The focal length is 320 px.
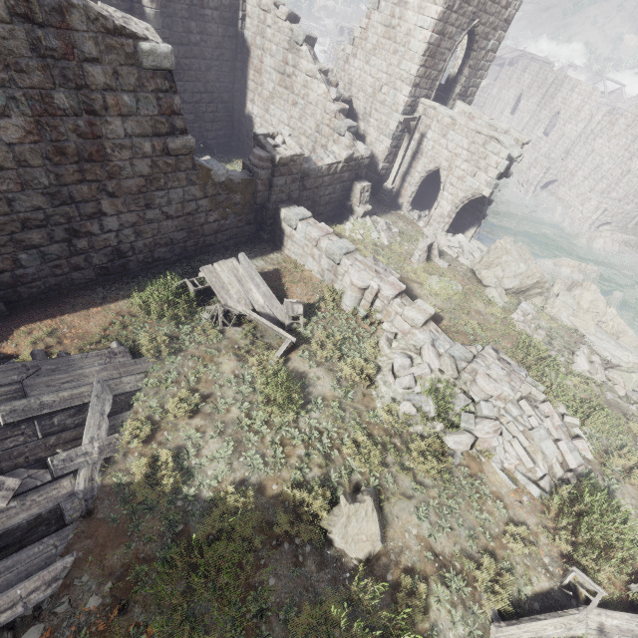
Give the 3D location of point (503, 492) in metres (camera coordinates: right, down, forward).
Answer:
(4.22, 3.97, 7.27)

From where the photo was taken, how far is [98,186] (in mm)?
7871

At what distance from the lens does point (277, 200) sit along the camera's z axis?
39.4 ft

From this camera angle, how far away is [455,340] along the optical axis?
10.8 m

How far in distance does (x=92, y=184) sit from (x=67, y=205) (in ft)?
2.52

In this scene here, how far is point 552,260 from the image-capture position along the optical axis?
74.0 ft

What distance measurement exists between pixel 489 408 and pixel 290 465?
5.38 metres

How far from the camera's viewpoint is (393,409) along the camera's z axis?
8164mm

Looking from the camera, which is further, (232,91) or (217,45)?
(232,91)

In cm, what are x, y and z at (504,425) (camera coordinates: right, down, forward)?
(483, 276, 828)

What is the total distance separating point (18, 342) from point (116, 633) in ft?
21.5

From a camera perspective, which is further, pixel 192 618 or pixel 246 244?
pixel 246 244

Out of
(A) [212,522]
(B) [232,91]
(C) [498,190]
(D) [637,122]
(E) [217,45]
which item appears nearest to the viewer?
(A) [212,522]

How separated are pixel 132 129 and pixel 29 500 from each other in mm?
7861

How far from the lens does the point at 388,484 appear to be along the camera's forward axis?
6895 mm

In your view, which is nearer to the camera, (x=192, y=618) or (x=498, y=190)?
(x=192, y=618)

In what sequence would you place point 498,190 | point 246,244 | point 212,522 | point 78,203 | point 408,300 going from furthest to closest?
1. point 498,190
2. point 246,244
3. point 408,300
4. point 78,203
5. point 212,522

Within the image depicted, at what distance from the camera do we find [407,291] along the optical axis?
12.5 metres

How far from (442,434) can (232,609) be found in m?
5.47

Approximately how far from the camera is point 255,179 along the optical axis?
1102 centimetres

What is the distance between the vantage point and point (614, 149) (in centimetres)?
3153

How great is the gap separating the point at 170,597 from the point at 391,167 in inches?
814

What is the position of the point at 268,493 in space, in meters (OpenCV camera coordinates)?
(-1.00, 3.46, 6.31)
